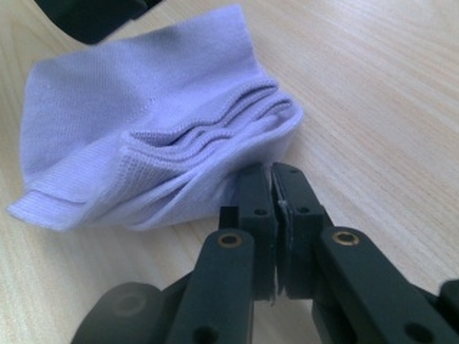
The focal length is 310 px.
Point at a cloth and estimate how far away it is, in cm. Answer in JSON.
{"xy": [157, 109], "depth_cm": 12.4}
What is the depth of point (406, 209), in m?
0.11
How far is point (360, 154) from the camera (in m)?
0.12
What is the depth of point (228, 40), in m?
0.12
